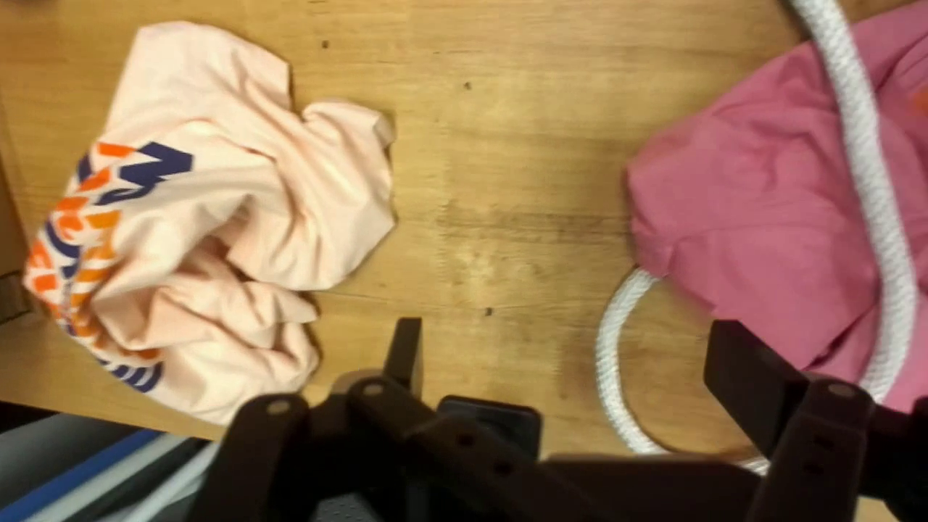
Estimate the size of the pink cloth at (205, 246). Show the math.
Physical size ≈ 22.1 cm
Edges: (135, 388), (288, 83)
Size in pixels = sqrt((288 - 135)^2 + (388 - 83)^2) = 341 px
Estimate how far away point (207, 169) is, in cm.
33.4
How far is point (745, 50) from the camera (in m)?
0.277
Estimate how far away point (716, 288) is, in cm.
27.9
